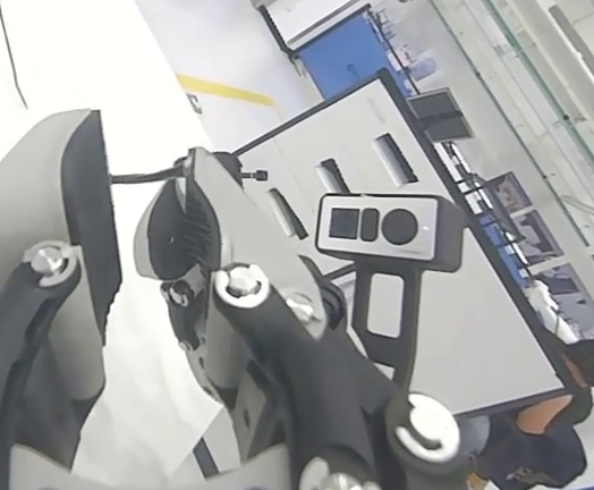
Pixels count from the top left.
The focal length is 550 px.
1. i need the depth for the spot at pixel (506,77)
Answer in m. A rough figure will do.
~4.93 metres
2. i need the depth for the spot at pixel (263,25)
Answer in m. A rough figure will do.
~4.15 metres
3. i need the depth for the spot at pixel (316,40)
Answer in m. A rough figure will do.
~4.40 metres
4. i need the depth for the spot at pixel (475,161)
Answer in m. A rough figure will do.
~5.10 metres
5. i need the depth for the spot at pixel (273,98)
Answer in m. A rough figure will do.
~3.37 metres
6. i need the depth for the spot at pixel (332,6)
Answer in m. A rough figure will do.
~3.83 metres
